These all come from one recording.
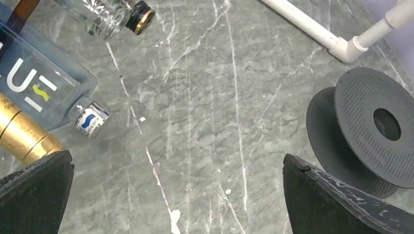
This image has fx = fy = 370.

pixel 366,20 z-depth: 794 mm
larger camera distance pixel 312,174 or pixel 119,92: pixel 119,92
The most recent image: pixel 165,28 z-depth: 544 mm
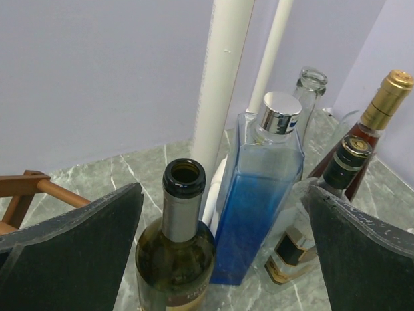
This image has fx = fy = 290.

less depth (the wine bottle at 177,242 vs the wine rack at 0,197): the wine bottle
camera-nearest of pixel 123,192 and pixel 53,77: pixel 123,192
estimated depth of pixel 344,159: 261 mm
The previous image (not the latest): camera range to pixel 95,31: 247 mm
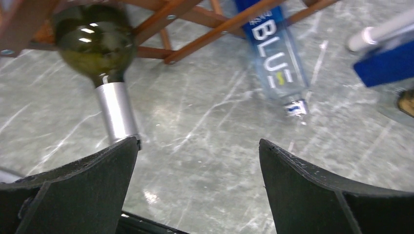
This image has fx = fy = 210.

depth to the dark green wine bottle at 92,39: 185 mm
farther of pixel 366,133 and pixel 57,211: pixel 366,133
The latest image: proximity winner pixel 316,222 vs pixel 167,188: pixel 316,222
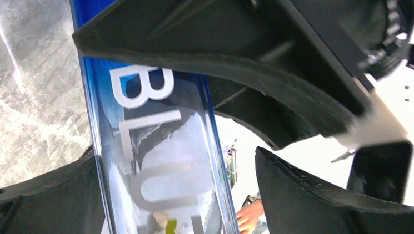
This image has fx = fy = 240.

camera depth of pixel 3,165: 201 mm
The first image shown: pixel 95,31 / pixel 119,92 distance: 222 mm
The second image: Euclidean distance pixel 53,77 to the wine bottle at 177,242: 344 mm
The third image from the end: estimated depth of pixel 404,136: 664 mm
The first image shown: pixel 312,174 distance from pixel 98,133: 343 mm
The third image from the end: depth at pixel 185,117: 613 mm
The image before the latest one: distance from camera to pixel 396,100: 385 mm
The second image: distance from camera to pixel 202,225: 269 mm
